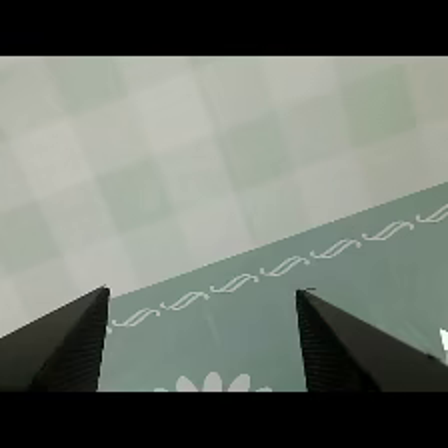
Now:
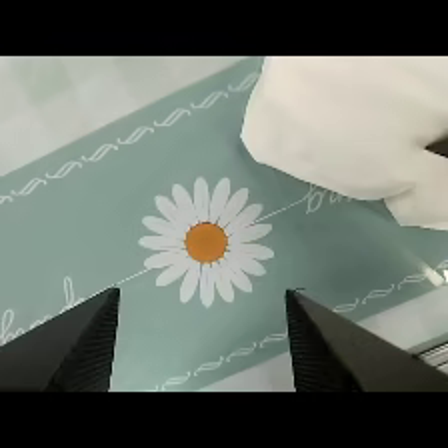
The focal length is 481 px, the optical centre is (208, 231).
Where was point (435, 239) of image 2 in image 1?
out of view
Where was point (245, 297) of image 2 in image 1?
out of view
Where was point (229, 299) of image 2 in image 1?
out of view
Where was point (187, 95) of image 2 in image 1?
[212, 273]
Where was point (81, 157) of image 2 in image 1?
hidden
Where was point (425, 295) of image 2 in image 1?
out of view
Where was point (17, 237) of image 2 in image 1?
out of view
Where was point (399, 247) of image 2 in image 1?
out of view
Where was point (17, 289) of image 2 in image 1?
out of view
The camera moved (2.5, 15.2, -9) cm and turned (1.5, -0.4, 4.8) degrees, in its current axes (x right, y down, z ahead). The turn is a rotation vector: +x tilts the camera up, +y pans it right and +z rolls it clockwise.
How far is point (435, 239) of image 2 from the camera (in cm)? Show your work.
In image 1: out of view, so can't triangulate
Estimated depth ≈ 43.7 cm
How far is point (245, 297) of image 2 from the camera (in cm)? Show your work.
In image 1: out of view, so can't triangulate
Estimated depth ≈ 44.6 cm
